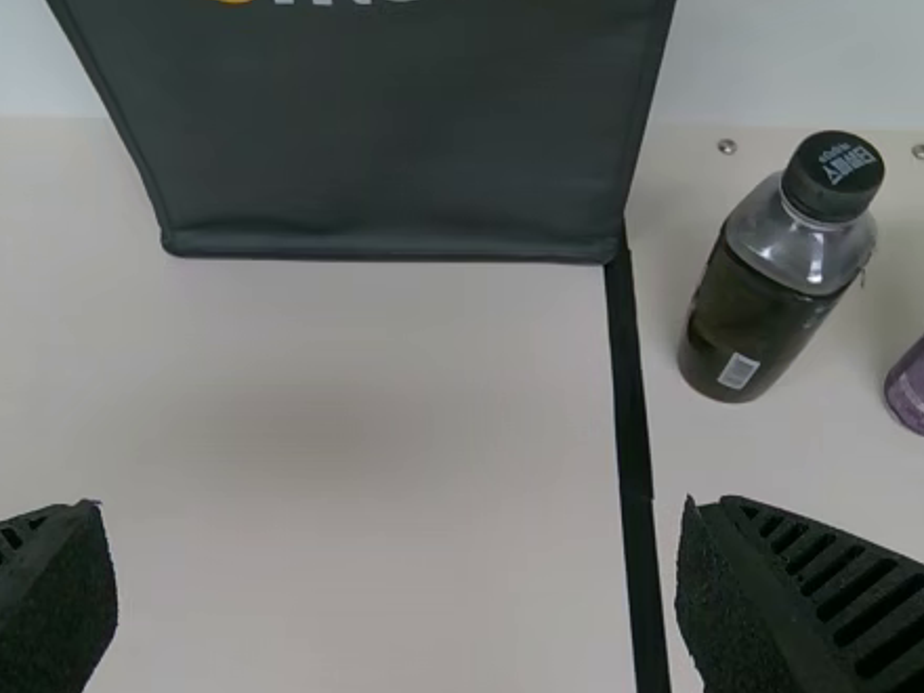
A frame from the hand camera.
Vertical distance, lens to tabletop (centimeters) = 43.4
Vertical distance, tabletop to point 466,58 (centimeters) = 14.7
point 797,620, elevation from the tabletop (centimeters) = 35.1
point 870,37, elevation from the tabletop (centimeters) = 7.2
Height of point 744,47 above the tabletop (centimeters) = 6.3
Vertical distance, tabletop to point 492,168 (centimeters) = 7.2
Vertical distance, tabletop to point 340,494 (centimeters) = 0.0
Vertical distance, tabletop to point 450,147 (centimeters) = 8.8
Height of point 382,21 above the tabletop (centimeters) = 16.6
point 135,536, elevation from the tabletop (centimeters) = 0.0
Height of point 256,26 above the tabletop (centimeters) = 16.3
